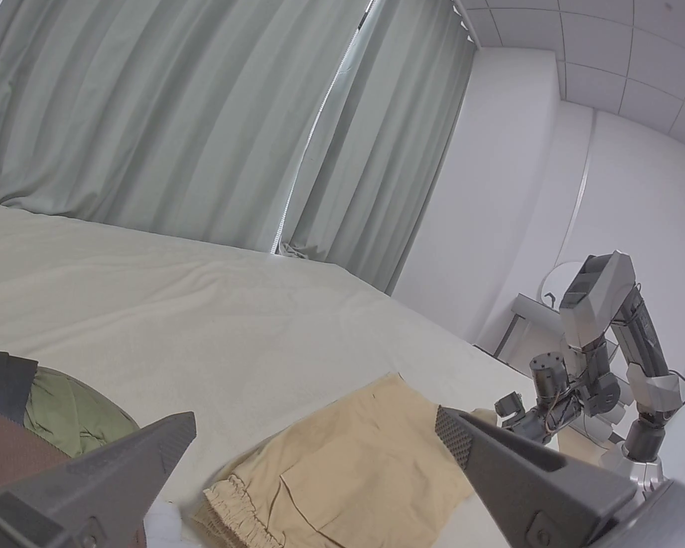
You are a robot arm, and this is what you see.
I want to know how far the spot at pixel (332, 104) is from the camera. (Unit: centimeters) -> About 127.3 centimeters.
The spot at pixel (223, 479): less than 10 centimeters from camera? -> No.
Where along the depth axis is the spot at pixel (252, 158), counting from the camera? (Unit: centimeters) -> About 111.4 centimeters from the camera.
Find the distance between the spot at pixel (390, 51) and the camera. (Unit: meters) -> Depth: 1.327 meters.
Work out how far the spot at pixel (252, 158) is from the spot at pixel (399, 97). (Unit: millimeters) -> Estimated: 1150 millimeters.
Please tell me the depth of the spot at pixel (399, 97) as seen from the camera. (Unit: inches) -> It's 61.9 inches away.
